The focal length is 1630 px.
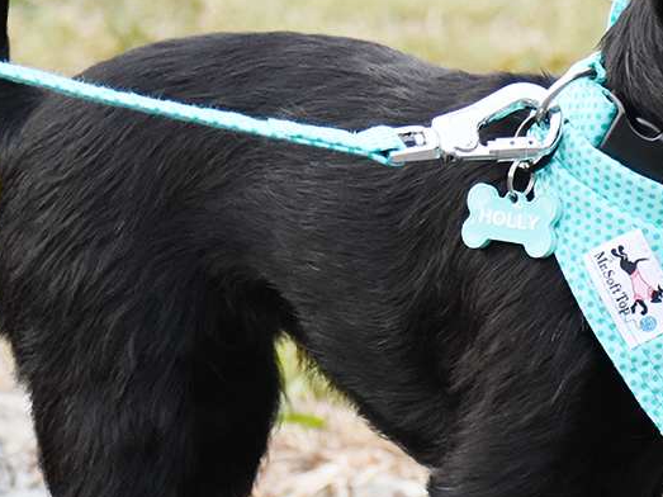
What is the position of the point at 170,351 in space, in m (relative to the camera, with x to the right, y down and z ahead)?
(-0.29, 0.19, 2.95)

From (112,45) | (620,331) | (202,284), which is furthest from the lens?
(112,45)

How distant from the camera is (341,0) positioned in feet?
30.1

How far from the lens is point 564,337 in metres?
2.51

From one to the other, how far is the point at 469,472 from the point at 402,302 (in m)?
0.36

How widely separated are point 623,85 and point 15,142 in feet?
3.93

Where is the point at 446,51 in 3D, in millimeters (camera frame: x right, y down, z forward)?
(575, -979, 8151)

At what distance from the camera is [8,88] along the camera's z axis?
3.28m

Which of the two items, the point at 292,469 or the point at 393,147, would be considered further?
the point at 292,469

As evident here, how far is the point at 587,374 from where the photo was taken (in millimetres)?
2522

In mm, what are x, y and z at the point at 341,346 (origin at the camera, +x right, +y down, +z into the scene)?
(18, 176, 2907)

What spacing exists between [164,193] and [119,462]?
497 millimetres

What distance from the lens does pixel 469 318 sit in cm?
268

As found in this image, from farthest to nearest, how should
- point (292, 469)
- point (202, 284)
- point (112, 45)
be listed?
point (112, 45) > point (292, 469) > point (202, 284)

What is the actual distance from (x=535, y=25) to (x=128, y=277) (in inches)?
242

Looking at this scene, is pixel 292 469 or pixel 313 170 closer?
pixel 313 170

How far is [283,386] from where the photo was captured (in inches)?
130

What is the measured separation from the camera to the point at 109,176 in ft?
9.83

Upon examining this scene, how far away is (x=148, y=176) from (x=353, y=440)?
2.10 meters

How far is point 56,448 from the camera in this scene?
3.06 meters

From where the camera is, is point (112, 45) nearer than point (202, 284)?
No

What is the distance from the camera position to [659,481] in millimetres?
2829

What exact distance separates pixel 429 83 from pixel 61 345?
2.72 feet
